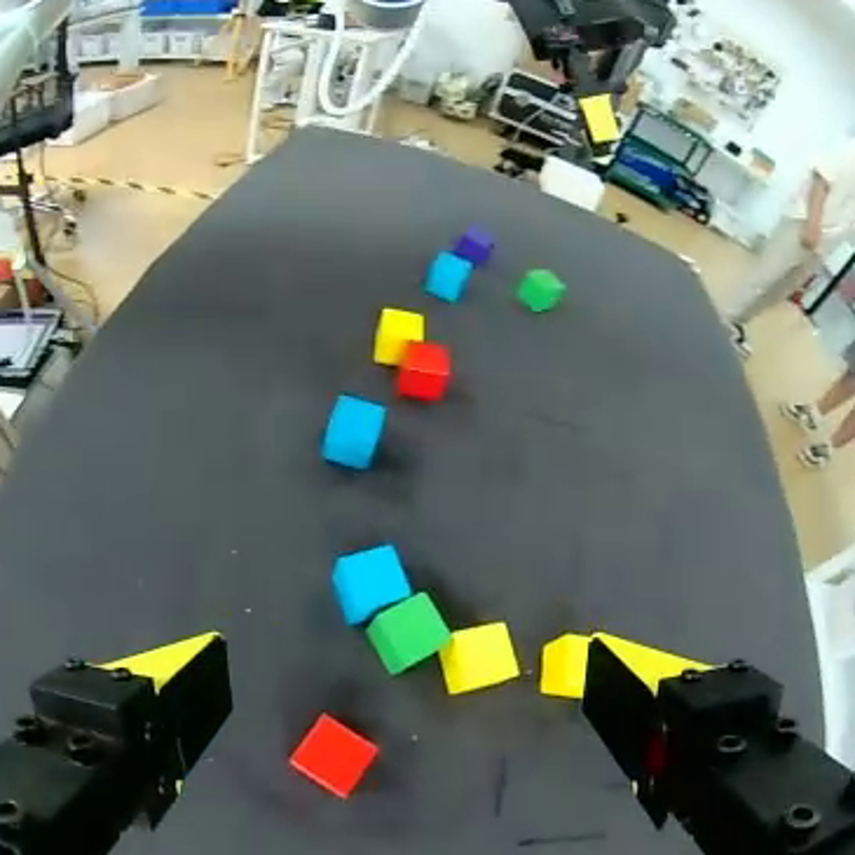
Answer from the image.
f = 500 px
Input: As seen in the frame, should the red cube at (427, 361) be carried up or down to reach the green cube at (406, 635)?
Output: down
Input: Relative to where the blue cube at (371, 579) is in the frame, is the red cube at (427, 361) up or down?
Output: up
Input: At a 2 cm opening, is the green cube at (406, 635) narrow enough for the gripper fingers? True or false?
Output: false
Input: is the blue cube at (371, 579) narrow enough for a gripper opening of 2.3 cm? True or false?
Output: false
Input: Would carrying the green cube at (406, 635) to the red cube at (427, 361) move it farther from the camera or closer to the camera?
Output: farther
